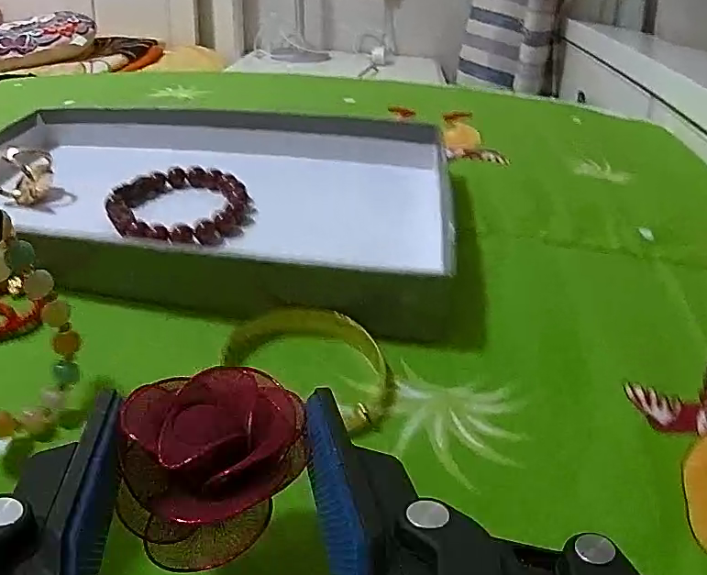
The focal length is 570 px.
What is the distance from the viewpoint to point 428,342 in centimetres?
22.5

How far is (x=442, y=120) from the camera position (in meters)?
0.461

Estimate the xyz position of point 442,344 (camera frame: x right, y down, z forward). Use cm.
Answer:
(3.6, 2.2, 22.5)

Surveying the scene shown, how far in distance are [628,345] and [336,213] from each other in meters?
0.165

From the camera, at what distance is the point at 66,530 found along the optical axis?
0.218 ft

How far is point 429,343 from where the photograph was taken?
0.225 meters

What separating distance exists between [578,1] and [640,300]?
0.836 meters

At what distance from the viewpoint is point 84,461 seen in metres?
0.081

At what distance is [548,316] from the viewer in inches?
9.66

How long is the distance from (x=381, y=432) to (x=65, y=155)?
307 millimetres

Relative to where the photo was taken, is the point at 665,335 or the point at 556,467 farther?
the point at 665,335

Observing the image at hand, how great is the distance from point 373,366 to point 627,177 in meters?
0.297

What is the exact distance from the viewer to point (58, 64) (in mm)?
1075

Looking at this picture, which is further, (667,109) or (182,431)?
(667,109)

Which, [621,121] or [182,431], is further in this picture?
[621,121]

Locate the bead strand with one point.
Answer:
(52,319)

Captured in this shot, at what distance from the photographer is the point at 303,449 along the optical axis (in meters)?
0.109

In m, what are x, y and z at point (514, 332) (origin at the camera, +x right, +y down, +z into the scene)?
(0.069, 0.019, 0.234)
